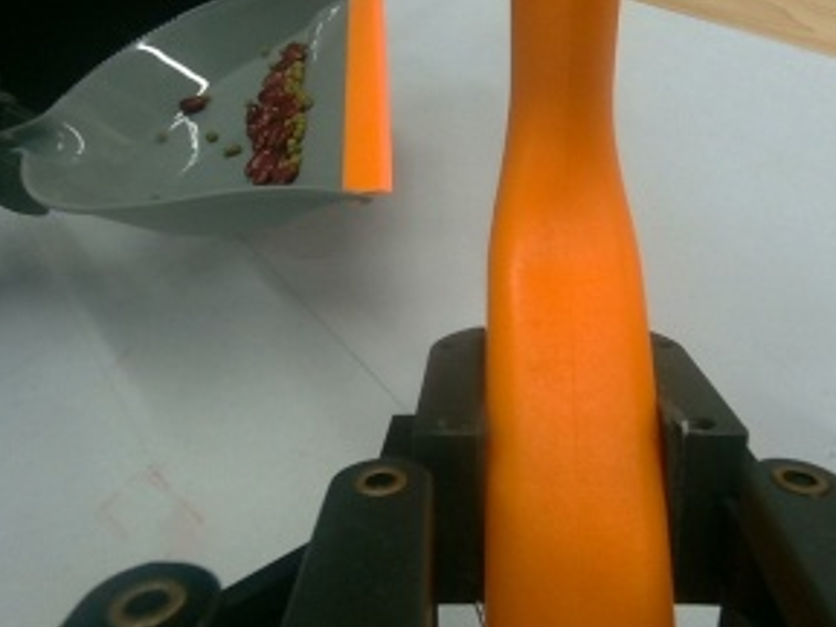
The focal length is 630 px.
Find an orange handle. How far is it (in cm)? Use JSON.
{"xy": [579, 564], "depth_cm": 7.4}
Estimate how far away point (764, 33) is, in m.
0.409
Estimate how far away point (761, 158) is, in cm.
30.6
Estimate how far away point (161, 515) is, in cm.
24.5
